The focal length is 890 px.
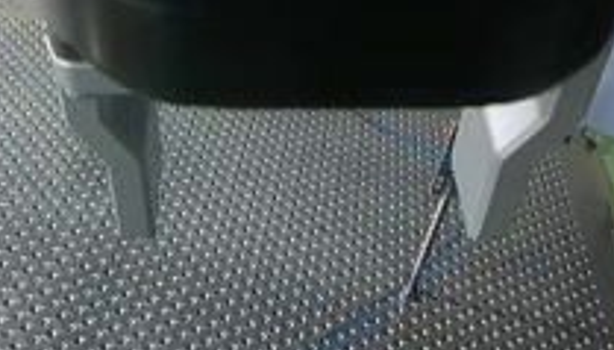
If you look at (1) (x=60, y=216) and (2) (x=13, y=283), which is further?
(1) (x=60, y=216)

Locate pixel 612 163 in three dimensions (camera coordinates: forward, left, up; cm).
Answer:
(106.2, -35.1, 1.3)

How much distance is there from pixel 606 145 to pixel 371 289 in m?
0.47

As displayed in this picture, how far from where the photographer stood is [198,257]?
74.8 cm

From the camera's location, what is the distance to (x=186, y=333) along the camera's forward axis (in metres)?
0.67

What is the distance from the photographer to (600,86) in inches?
51.12

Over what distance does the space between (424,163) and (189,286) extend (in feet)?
1.14

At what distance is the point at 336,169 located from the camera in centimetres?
91.3

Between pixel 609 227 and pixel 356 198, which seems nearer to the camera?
pixel 356 198

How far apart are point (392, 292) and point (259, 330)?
0.14 m

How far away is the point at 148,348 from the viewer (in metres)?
0.65

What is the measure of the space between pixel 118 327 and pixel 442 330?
266 mm

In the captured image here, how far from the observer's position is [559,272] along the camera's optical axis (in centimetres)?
85.3

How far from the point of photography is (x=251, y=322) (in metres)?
0.70

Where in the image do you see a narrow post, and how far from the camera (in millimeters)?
[427,239], 741 millimeters

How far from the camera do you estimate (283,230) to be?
0.81 m

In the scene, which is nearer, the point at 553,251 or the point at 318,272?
the point at 318,272

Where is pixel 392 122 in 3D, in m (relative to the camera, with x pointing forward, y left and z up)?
(1.023, -0.096, 0.060)
